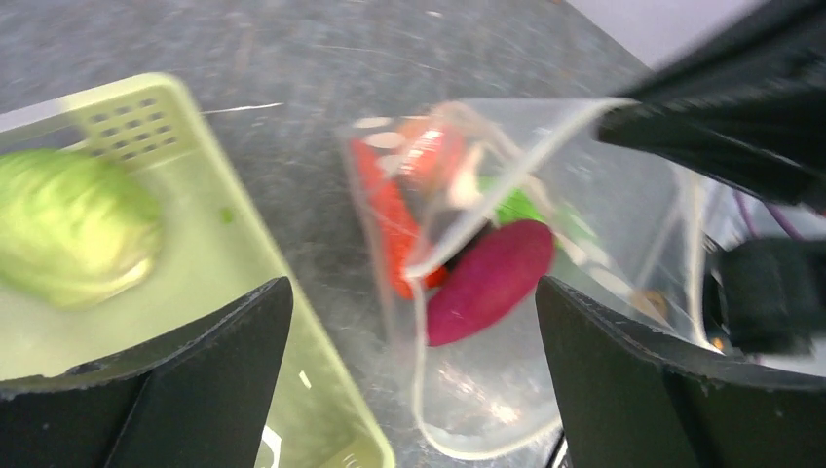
(1) How far to the left or right of where the gripper is pointing is the cabbage? [m]
Solution: left 0.185
(2) how far forward along the tool axis is the cabbage relative to the finger tips
[m] Number only.
Solution: 0.076
